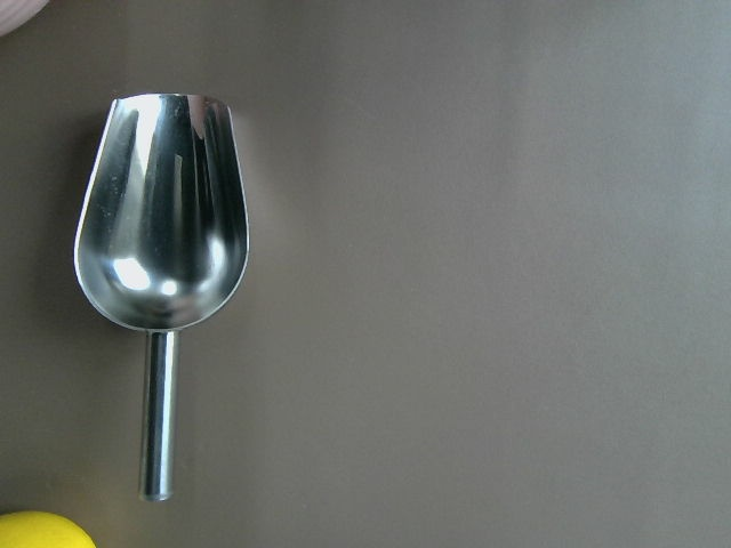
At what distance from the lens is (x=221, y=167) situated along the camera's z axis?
12.74 inches

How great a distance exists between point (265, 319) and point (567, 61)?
264 millimetres

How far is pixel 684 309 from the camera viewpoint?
0.368 m

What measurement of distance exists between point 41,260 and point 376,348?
224 millimetres

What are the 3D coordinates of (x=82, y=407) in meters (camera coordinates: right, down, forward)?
(-0.187, 0.089, 0.347)

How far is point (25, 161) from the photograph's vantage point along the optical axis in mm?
335

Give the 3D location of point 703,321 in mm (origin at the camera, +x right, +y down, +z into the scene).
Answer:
(236, 35, 369)

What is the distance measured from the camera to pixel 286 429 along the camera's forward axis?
35.7 cm

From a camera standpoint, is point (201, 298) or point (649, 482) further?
point (649, 482)

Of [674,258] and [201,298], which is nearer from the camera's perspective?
[201,298]

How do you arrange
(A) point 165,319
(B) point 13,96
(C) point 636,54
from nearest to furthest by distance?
1. (A) point 165,319
2. (B) point 13,96
3. (C) point 636,54

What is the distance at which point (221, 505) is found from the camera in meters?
0.358

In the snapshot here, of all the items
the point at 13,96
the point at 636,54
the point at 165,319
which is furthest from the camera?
the point at 636,54

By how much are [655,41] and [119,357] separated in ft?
1.359

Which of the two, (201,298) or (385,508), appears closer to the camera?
(201,298)

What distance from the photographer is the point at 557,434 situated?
0.369 metres

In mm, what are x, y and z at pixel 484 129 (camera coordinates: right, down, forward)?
(78, -95, 351)

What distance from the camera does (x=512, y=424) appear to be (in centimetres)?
36.6

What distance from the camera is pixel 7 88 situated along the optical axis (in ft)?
1.086

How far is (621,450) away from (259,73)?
35.7cm

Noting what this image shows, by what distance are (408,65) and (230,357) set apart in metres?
0.226

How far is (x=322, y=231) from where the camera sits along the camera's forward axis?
0.349 meters
